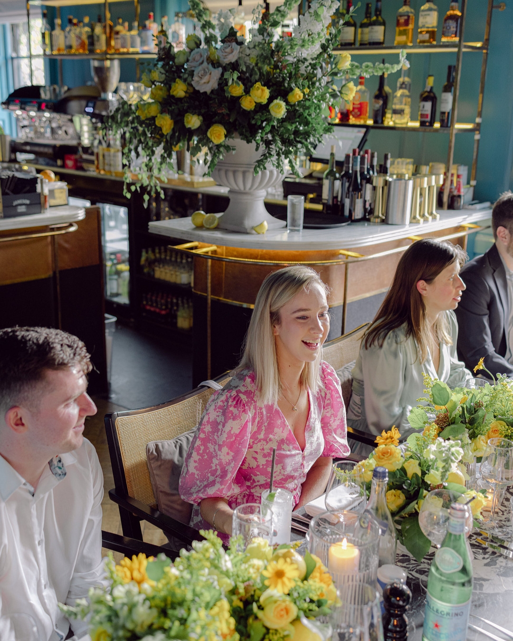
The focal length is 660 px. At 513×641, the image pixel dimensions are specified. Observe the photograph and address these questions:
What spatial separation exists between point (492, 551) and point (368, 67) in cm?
239

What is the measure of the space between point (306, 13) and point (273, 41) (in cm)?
20

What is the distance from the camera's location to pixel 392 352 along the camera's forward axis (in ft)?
7.95

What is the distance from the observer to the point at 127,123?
10.5 ft

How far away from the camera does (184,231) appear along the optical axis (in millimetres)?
3326

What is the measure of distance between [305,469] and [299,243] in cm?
136

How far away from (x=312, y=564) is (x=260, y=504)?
1.03 feet

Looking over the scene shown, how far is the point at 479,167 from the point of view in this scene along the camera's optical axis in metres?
4.52

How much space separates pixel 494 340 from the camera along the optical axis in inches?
128

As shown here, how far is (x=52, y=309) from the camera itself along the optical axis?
165 inches

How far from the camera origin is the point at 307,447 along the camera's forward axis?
2023 mm

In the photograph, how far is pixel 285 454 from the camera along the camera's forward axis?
1.95 metres

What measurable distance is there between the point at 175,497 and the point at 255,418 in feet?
1.11

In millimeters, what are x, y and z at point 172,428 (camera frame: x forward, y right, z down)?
(2014, -258, 330)

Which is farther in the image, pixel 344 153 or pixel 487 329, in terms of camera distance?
pixel 344 153

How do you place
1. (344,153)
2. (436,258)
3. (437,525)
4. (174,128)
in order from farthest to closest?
1. (344,153)
2. (174,128)
3. (436,258)
4. (437,525)

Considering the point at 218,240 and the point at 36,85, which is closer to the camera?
the point at 218,240

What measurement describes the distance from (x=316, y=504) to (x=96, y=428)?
2.55 meters

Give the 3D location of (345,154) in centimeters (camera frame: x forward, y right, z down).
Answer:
(391, 53, -99)

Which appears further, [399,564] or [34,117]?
[34,117]

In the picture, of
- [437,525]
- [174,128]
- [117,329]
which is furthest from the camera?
[117,329]

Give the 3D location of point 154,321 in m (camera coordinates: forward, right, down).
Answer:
(5.67, -0.88, 0.01)

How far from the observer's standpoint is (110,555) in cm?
100
